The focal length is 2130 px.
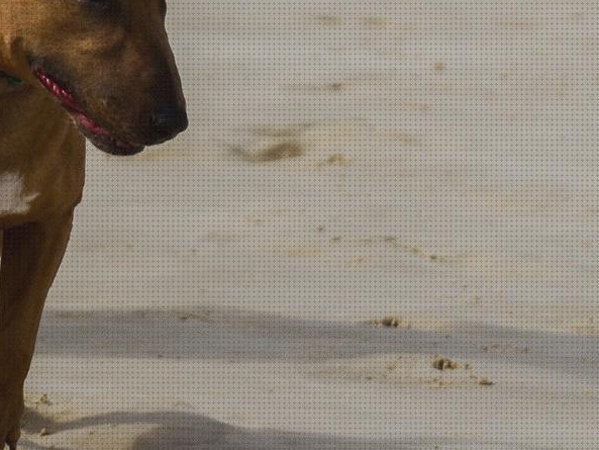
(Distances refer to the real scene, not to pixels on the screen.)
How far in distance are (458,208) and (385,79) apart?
7.65ft

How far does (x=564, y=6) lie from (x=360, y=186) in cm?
440

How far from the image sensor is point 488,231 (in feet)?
26.2

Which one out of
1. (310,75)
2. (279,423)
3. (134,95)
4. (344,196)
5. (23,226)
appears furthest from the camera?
(310,75)

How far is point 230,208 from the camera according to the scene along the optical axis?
8.10m

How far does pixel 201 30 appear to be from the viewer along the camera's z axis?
1143 cm

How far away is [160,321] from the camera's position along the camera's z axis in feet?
21.5

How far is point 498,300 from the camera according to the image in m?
7.07

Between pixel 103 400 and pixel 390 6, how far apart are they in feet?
23.2

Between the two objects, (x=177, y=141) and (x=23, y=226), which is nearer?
(x=23, y=226)

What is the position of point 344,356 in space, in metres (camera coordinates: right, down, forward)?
(0.13, 0.38, 6.27)

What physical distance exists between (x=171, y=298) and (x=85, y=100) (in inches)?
115

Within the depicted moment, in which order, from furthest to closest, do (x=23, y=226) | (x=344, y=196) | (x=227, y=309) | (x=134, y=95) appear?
(x=344, y=196) > (x=227, y=309) > (x=23, y=226) > (x=134, y=95)

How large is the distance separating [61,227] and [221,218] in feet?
10.9

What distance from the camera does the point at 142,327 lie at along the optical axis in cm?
647

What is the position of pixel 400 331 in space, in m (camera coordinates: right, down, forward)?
(0.31, 0.33, 6.61)

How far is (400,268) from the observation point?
24.4ft

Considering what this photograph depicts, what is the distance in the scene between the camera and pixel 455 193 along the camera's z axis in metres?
8.50

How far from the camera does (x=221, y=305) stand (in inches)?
268

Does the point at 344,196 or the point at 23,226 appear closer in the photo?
the point at 23,226

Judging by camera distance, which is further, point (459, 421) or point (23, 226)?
point (459, 421)

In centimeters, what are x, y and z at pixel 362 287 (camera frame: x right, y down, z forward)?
(21, 21, 714)

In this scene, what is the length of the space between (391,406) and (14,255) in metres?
1.44
